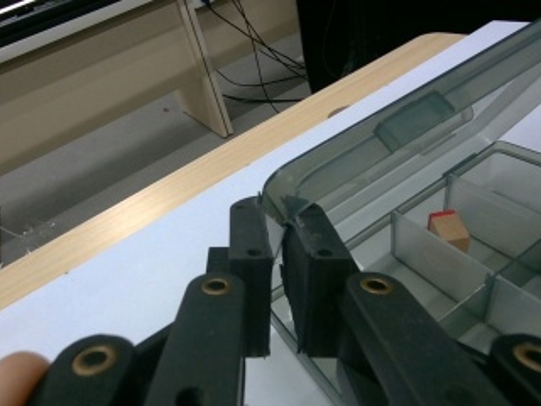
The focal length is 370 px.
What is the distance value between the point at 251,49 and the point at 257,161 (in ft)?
4.894

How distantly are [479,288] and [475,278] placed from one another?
0.046ft

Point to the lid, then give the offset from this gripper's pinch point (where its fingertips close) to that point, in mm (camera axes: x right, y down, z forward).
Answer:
(428, 110), offset (47, -35, 3)

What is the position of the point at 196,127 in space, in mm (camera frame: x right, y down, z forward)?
(-411, -418, 2011)

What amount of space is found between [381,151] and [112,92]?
62.25 inches

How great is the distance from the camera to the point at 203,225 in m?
0.324

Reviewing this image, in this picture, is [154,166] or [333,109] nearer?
[333,109]

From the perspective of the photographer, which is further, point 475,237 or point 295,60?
point 295,60

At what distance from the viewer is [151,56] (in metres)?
1.483

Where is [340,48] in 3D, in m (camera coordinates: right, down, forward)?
(0.268, -0.596, 1.432)

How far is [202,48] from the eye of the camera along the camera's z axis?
155.5cm

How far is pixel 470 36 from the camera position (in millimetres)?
487

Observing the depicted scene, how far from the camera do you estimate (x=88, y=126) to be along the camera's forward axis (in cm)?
146.7

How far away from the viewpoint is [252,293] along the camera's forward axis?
0.259 ft

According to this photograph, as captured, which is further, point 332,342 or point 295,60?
point 295,60

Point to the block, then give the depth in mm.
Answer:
(448, 230), 215 mm

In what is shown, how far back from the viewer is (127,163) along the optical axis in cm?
188.2

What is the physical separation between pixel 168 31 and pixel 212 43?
20.0 centimetres

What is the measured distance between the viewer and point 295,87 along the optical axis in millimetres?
2057
